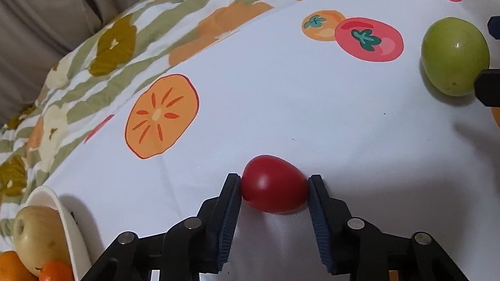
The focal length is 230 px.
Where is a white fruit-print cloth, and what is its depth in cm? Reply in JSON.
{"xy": [277, 103], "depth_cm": 16.0}
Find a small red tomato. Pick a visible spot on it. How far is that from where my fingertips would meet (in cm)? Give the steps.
Where the fingertips would meet: pixel (274, 182), depth ≈ 13.1 cm
Small red tomato: pixel (273, 186), depth ≈ 10.7 cm
Forward = object depth − fingertip depth = 10.7 − 13.1 = -2.4 cm
Right of the fingertips ≈ 0.0 cm
Down from the fingertips ≈ -0.4 cm
Straight-line distance = √(forward² + right² + down²) = √((-2.4)² + 0.0² + (-0.4)²) = 2.4 cm
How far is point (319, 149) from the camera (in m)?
0.137
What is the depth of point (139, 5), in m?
0.819
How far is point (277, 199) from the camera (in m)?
0.107
